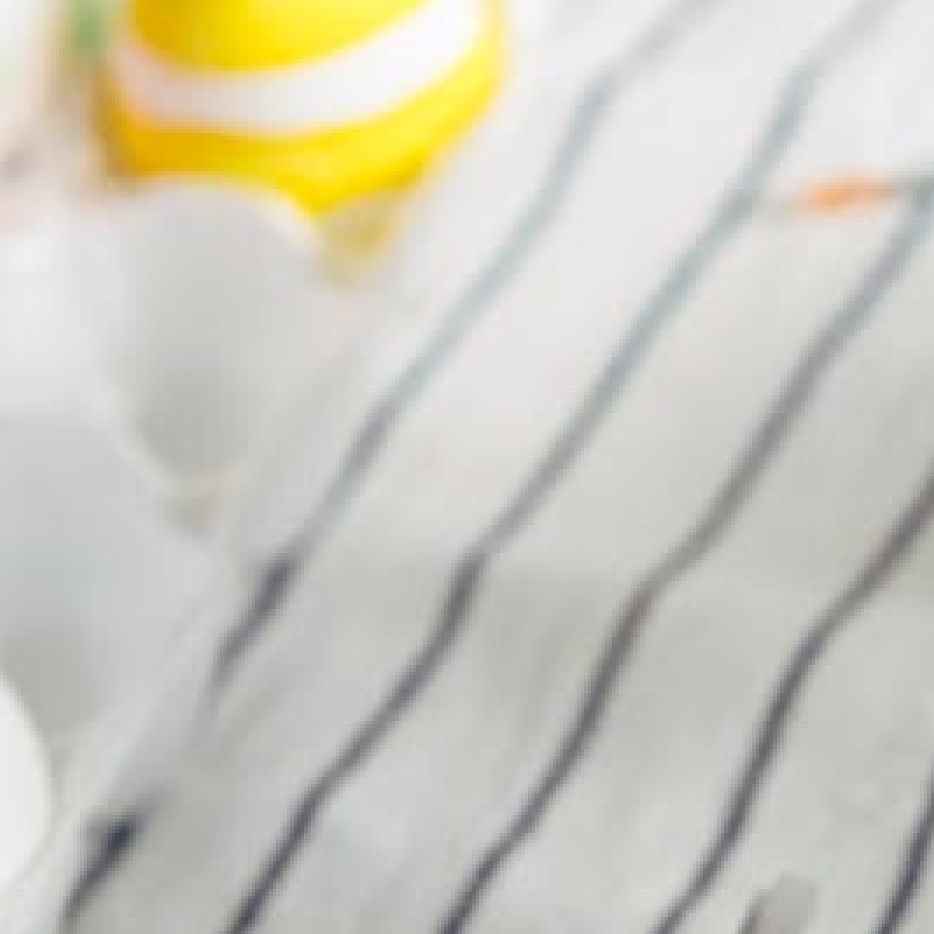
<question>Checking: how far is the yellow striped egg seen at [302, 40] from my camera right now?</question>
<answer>83.0 cm</answer>
